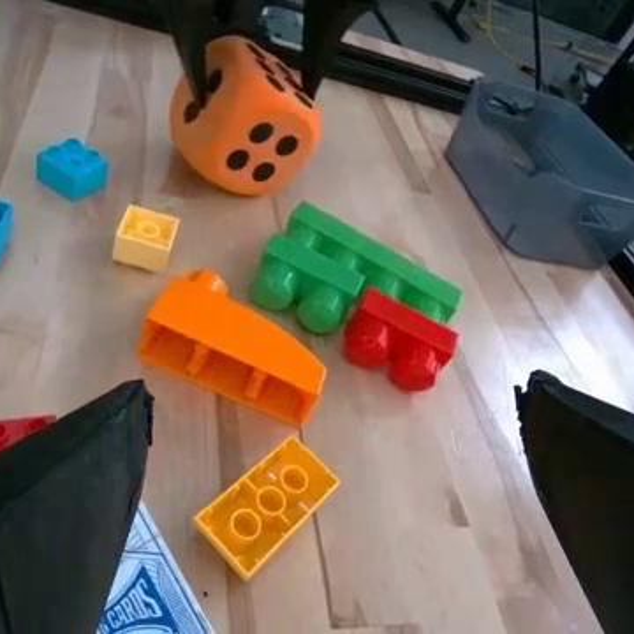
In reality, the small yellow brick near (145, 235) is 33 millimetres wide.
From the lens, the small yellow brick near (145, 235) is about 336 millimetres away.
